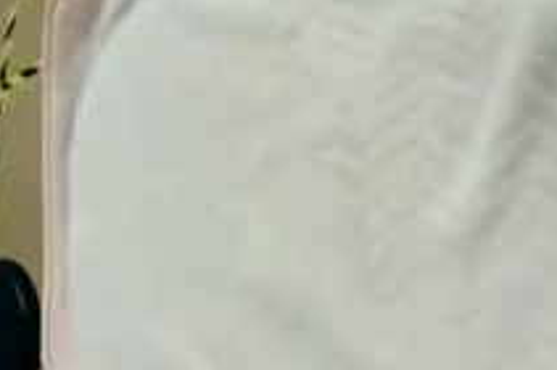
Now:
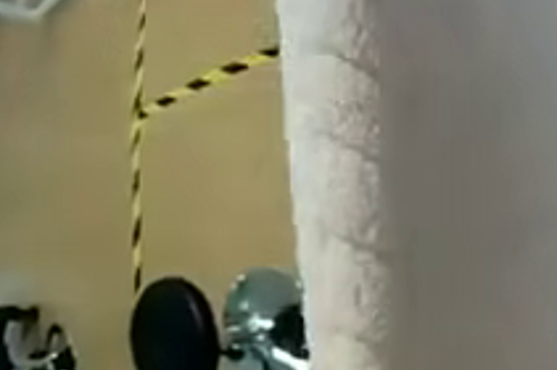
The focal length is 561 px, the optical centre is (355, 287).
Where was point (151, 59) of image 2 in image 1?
[21, 28]
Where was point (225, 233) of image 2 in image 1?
hidden
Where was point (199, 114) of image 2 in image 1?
hidden
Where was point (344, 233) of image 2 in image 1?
moved
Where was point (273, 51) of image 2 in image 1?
hidden
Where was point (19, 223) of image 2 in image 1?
out of view
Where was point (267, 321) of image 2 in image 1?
hidden
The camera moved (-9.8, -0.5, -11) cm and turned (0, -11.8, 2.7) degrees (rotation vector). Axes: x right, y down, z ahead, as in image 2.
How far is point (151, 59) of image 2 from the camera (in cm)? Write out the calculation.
Same point in image 1: (21, 28)
Lens distortion: too large to triangulate
Depth by eye ≈ 185.9 cm
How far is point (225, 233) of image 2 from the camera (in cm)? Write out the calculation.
Same point in image 1: hidden, so can't triangulate
Depth by eye ≈ 163.7 cm
